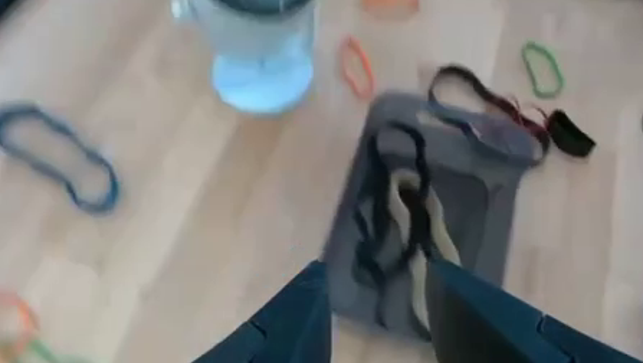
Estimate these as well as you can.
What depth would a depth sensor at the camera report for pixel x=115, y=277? Close to 0.394 metres.
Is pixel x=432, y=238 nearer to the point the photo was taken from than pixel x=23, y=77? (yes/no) Yes
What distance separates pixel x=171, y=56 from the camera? 0.504 metres from the camera.
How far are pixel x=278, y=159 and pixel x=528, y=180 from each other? Best guess: 0.245 metres.
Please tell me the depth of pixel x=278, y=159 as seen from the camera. Close to 0.453 metres.
